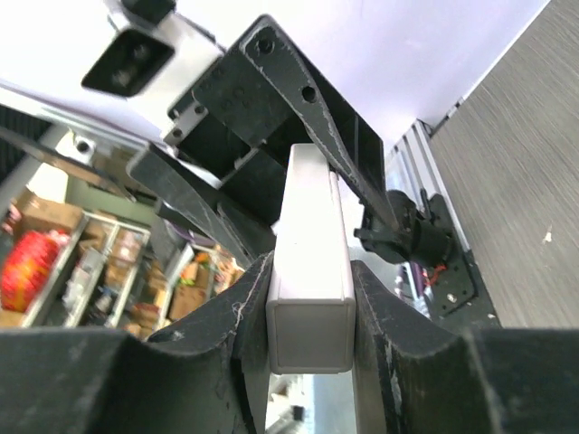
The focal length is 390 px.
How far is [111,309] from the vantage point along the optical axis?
3.832 metres

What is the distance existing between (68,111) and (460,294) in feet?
2.511

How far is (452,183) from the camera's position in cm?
61.3

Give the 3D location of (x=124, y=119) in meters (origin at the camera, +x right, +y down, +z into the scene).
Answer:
(-0.322, -0.191, 0.793)

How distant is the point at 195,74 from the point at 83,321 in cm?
403.4

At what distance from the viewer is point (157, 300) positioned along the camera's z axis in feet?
13.329

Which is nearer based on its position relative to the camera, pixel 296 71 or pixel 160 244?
pixel 296 71

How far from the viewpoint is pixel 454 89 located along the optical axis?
72.3cm

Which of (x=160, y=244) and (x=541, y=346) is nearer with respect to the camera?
(x=541, y=346)

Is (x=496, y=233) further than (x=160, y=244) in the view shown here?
No

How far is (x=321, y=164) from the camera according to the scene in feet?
0.648

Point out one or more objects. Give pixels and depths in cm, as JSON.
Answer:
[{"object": "long white plastic remote control", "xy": [310, 217], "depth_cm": 14.8}]

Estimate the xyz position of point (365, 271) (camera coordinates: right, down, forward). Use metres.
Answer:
(0.024, 0.017, 0.118)

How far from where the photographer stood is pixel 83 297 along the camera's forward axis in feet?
12.054

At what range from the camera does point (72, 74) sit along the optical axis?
728 mm

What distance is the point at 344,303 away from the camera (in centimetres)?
10.6

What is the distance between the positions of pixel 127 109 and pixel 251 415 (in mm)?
792

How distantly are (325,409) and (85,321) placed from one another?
11.748 feet
